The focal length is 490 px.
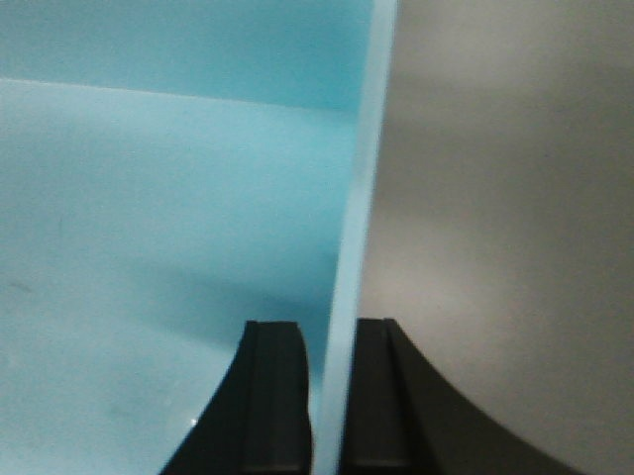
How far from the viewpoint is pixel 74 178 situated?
7.95 inches

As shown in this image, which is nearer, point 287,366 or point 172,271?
point 287,366

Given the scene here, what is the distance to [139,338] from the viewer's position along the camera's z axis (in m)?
0.205

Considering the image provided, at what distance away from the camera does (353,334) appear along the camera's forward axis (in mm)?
94

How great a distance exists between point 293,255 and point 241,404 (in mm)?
125

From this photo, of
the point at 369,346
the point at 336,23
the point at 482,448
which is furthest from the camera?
the point at 336,23

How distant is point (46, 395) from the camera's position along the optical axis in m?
0.204

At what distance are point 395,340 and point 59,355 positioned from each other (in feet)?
0.537

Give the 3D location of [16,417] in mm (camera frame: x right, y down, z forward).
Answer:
(-124, 81, 203)

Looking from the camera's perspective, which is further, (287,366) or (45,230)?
(45,230)

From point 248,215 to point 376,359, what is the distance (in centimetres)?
11.5

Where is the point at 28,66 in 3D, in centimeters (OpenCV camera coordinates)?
(-12.4, -6.7, 21.3)

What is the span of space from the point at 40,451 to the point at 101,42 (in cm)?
16.6

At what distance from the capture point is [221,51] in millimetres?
186

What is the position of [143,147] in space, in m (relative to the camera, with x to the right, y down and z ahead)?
(-0.071, -0.030, 0.203)

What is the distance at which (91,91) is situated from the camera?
8.44 inches

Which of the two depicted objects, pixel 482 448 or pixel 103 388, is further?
pixel 103 388

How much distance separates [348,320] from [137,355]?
14.2 centimetres

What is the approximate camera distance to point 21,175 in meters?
0.206

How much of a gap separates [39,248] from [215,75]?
10.1 cm

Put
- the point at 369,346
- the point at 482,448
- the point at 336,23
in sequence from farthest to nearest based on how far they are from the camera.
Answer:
the point at 336,23 → the point at 369,346 → the point at 482,448

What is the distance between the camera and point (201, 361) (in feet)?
0.693

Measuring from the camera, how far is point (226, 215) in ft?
0.656
